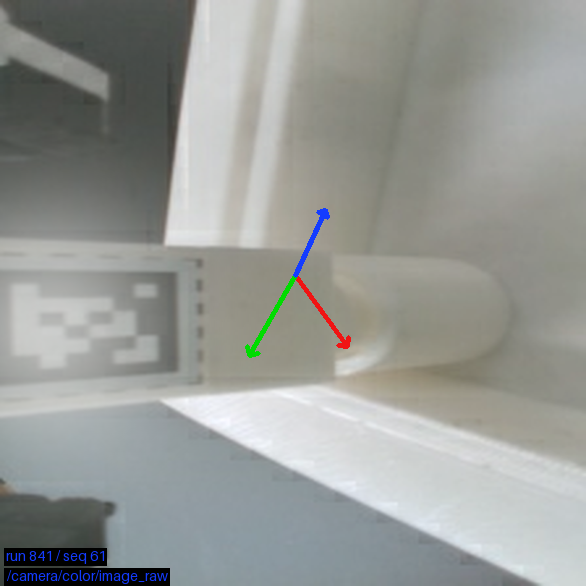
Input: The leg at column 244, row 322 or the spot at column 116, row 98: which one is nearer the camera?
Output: the leg at column 244, row 322
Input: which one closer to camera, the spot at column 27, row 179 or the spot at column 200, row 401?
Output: the spot at column 200, row 401
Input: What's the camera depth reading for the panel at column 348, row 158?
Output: 12.7 centimeters
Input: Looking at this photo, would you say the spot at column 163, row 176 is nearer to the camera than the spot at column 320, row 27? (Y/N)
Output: N
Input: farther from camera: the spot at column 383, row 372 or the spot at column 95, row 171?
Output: the spot at column 95, row 171
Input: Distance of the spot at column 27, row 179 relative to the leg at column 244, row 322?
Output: 24.0 centimeters
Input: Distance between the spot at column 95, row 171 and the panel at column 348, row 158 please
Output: 13.9 centimeters
